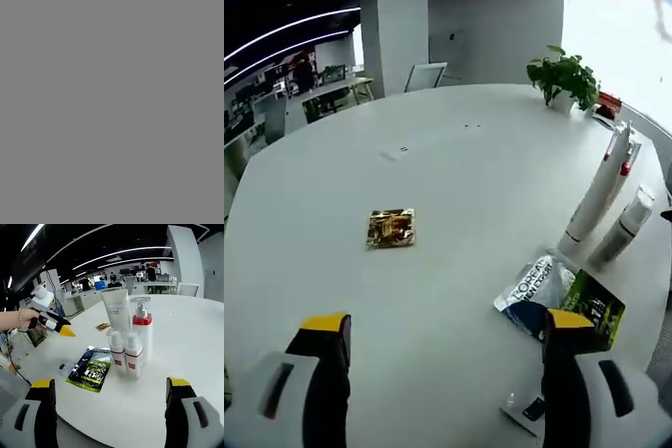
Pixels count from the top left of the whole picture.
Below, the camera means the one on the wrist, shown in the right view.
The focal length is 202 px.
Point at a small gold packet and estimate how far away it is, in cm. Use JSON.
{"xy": [391, 227], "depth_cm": 27.0}
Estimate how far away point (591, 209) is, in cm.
17.5
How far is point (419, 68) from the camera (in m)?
0.847
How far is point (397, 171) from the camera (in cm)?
36.3
